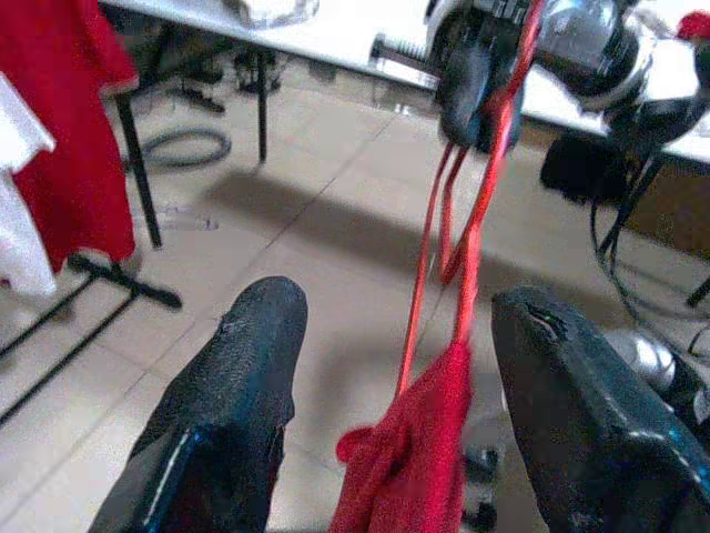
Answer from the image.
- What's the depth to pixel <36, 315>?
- Close to 43.8 inches.
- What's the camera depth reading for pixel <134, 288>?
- Its depth is about 46.2 inches.
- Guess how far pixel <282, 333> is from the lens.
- I'd say 3.0 inches.
